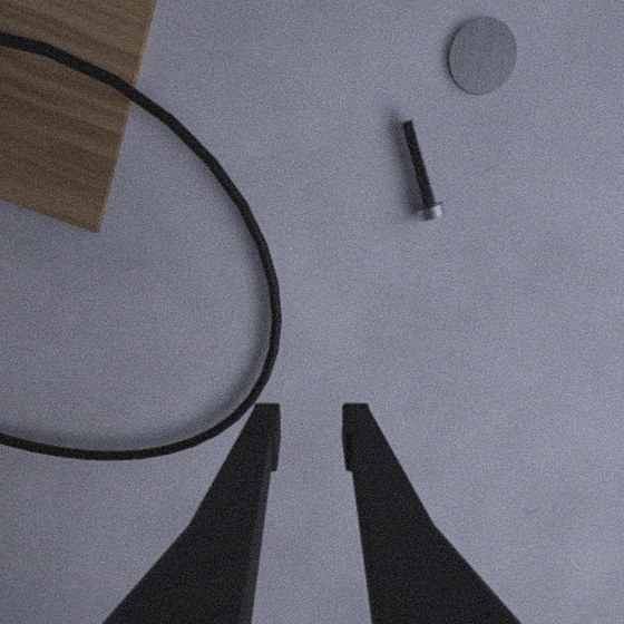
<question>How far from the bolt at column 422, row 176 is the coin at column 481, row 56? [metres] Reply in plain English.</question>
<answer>roughly 0.043 m</answer>
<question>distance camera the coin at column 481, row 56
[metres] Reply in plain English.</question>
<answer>0.148 m, roughly.</answer>
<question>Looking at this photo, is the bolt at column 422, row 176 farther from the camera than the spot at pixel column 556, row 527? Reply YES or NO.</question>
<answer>NO.</answer>
